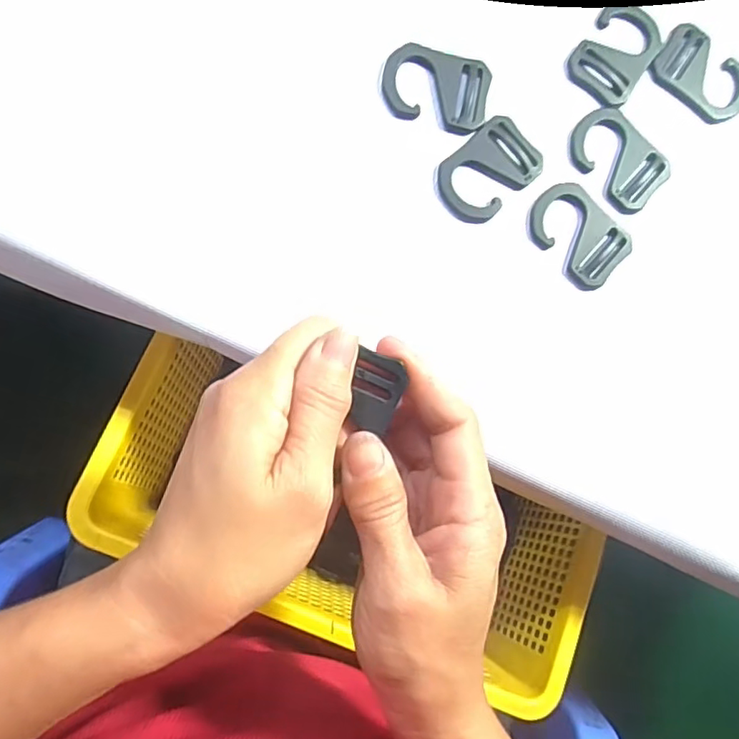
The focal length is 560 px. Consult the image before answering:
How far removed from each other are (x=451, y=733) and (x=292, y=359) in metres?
0.141

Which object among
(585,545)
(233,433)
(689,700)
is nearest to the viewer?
(233,433)

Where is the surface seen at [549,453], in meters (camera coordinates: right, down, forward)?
(0.663, 0.314, 2.051)

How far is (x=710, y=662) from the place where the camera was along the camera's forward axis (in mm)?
1260

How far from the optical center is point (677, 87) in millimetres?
283

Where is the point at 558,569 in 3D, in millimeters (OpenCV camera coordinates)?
(124, 132, 360)

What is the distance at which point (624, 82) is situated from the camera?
0.277 metres

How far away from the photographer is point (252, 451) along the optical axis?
0.171 meters

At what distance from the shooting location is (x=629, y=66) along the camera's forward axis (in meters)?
0.281

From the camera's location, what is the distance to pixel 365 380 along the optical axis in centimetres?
20.2

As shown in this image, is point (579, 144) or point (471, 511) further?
point (579, 144)

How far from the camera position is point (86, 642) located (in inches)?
6.74

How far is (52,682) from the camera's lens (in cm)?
17.1

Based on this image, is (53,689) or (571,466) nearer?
(53,689)

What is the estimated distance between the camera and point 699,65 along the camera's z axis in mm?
283

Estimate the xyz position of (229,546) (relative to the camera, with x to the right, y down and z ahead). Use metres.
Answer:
(-0.042, 0.054, 0.167)

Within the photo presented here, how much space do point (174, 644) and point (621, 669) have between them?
162.3cm

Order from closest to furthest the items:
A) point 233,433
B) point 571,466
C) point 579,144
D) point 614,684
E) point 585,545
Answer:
point 233,433, point 579,144, point 585,545, point 614,684, point 571,466

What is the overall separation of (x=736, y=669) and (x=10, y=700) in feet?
4.924

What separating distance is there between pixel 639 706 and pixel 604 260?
1582 mm

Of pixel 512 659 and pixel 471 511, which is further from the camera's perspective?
pixel 512 659

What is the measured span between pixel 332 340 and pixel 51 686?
0.140 metres
